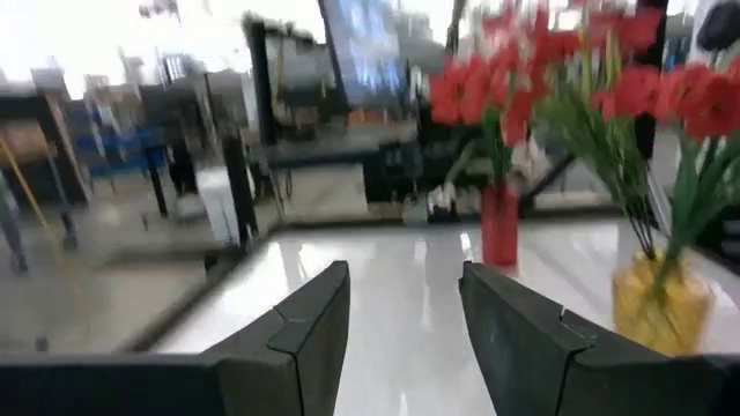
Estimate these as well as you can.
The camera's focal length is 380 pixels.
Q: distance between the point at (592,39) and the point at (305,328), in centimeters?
30.1 centimeters.
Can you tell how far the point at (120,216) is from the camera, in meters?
4.690 meters.
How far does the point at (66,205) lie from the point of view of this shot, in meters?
3.840 meters.
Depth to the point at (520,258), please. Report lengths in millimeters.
584 millimeters.
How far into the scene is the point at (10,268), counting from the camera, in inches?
129.5 inches.
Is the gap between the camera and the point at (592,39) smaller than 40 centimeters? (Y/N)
Y.
